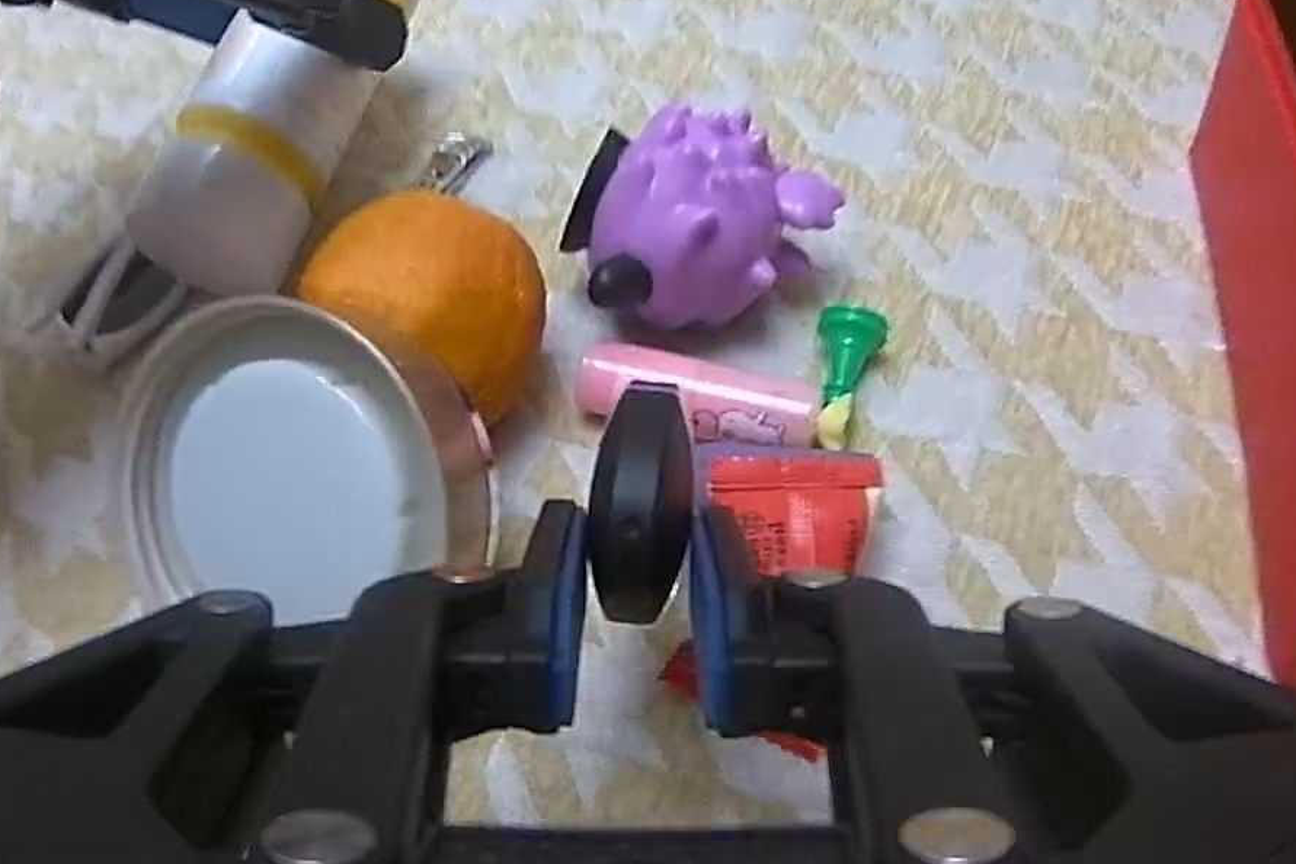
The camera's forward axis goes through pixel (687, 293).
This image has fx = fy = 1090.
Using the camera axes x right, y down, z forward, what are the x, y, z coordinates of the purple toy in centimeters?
(0.9, -1.4, 23.0)
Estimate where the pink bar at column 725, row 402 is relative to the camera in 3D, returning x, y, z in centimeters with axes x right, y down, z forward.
(1.7, 2.6, 22.8)
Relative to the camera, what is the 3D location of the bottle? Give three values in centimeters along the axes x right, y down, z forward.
(-9.2, -3.6, 25.0)
